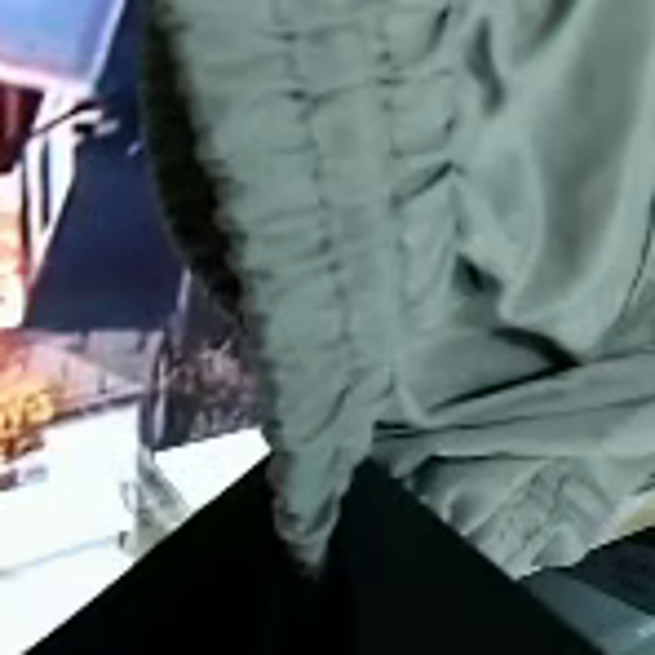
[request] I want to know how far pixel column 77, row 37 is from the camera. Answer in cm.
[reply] Approx. 18.0 cm
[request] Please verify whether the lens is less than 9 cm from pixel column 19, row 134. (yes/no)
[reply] No
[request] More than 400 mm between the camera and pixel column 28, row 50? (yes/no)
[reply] No
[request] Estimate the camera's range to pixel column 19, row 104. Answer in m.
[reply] Approx. 0.179 m
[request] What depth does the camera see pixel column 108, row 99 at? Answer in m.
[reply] Approx. 0.187 m
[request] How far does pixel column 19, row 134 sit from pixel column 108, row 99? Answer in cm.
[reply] Approx. 1.7 cm
